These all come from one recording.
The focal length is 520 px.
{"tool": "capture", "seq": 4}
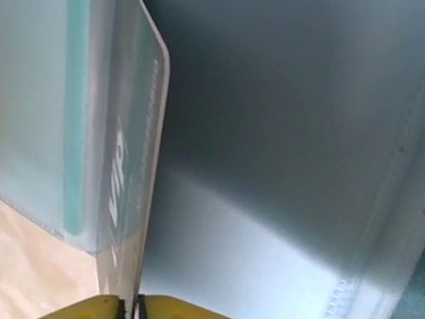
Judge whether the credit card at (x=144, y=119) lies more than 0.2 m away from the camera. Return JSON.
{"result": false}
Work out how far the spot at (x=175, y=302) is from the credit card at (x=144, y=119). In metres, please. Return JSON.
{"result_m": 0.032}
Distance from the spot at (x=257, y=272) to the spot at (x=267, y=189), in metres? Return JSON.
{"result_m": 0.021}
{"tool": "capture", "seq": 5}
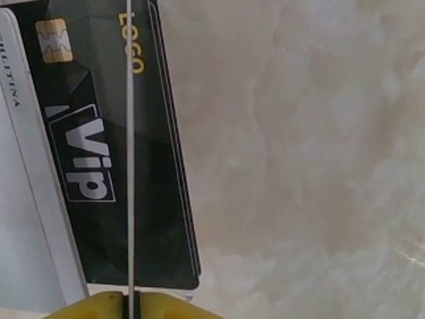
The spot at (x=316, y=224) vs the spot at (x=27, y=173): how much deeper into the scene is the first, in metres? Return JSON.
{"result_m": 0.158}
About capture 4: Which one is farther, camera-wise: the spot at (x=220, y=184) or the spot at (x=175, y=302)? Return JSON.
{"result": "spot at (x=220, y=184)"}
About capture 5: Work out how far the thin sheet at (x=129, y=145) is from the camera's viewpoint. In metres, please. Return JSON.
{"result_m": 0.131}
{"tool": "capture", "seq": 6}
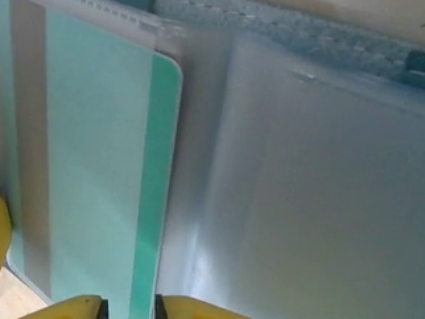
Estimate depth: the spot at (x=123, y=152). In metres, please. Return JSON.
{"result_m": 0.105}
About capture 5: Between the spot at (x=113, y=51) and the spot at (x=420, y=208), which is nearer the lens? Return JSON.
{"result": "spot at (x=113, y=51)"}
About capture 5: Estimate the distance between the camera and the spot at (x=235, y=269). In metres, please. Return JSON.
{"result_m": 0.261}
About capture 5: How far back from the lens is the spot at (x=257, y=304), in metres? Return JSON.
{"result_m": 0.279}
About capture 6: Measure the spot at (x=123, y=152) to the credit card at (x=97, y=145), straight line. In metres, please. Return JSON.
{"result_m": 0.007}
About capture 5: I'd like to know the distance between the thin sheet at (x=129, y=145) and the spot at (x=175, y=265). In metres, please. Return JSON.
{"result_m": 0.041}
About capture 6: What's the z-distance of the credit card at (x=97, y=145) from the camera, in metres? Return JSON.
{"result_m": 0.108}
